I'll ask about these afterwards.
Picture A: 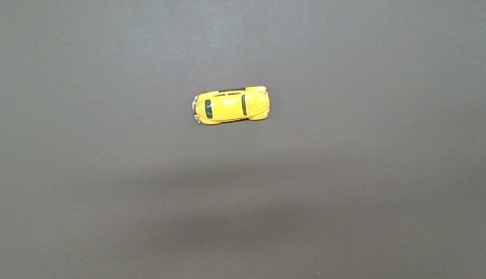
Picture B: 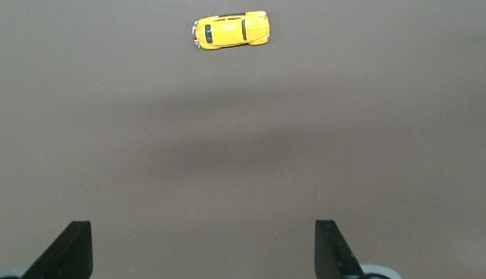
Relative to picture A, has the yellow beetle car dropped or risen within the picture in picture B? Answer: risen
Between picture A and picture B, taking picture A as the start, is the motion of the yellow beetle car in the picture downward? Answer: no
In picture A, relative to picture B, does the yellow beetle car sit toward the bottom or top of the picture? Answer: bottom
